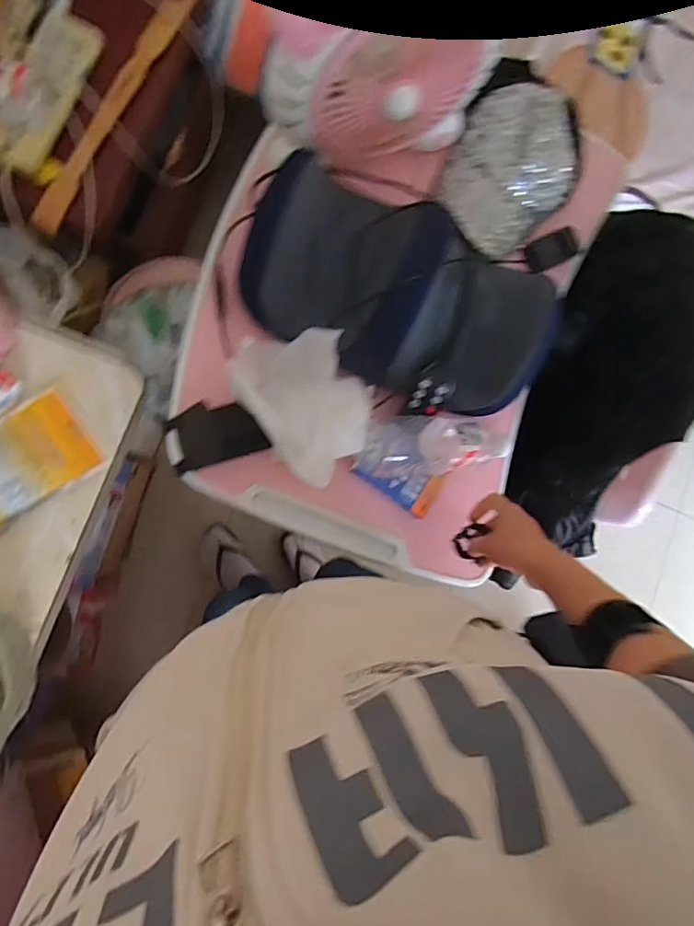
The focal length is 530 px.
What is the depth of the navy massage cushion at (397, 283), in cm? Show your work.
Edge pixels: (255, 212), (542, 365)
Real span ≈ 36.6 cm
Span in pixels = √((542 − 255)² + (365 − 212)²) = 325 px
Distance from the camera = focal length × real span / span in pixels = 530 × 36.6 / 325 = 59.7 cm
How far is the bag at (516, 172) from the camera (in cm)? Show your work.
Edge pixels: (560, 92), (463, 237)
Real span ≈ 22.7 cm
Span in pixels = √((560 − 463)² + (237 − 92)²) = 174 px
Distance from the camera = focal length × real span / span in pixels = 530 × 22.7 / 174 = 69.1 cm
